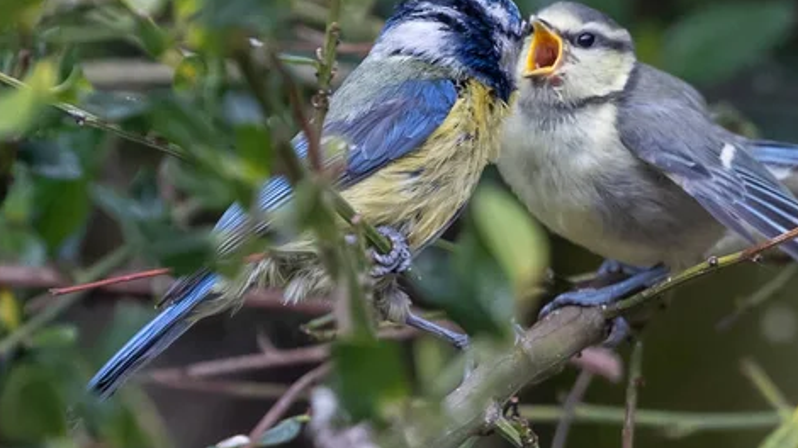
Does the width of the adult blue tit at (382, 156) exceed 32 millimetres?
Yes
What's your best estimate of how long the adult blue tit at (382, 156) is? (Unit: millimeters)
113
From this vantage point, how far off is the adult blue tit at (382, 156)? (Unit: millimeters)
378
